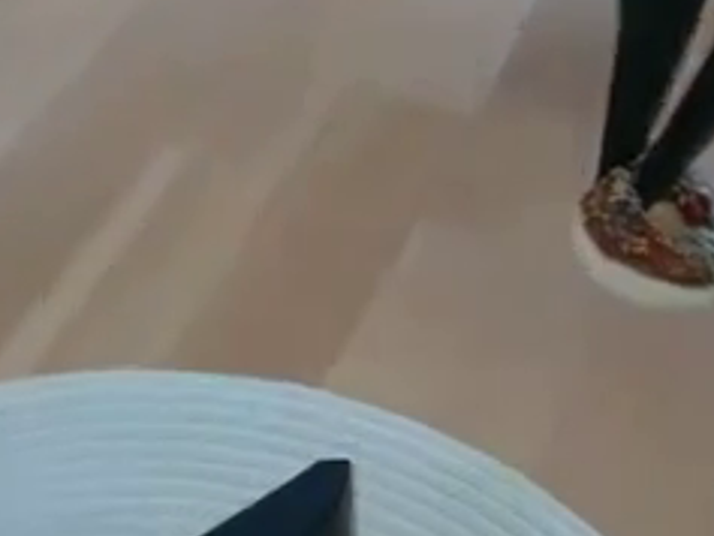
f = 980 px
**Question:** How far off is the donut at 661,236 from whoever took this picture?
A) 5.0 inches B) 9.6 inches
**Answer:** B)

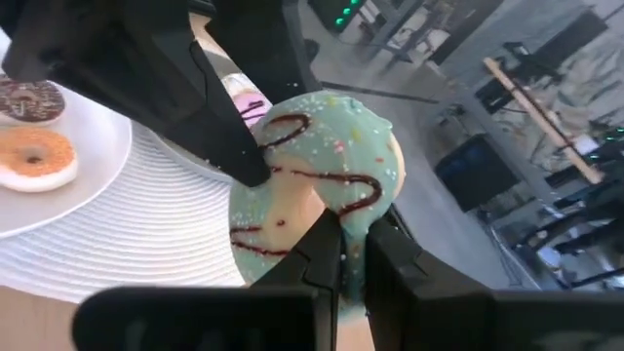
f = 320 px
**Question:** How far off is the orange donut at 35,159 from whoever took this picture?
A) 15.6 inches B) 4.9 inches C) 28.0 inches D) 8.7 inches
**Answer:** D)

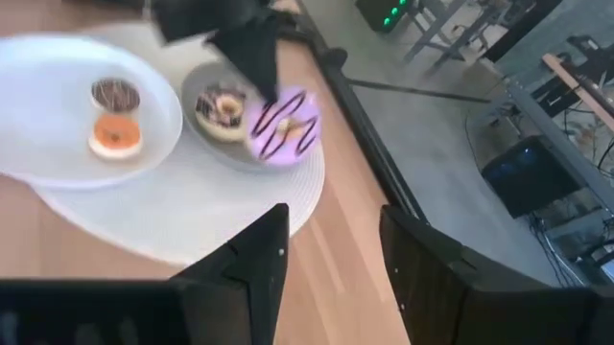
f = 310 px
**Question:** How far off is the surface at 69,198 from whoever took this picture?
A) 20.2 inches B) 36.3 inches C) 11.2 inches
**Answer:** C)

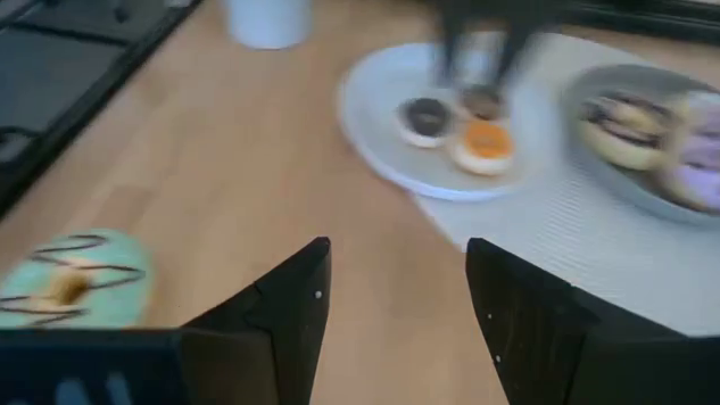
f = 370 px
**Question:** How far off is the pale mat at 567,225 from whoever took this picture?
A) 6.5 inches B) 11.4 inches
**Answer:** B)

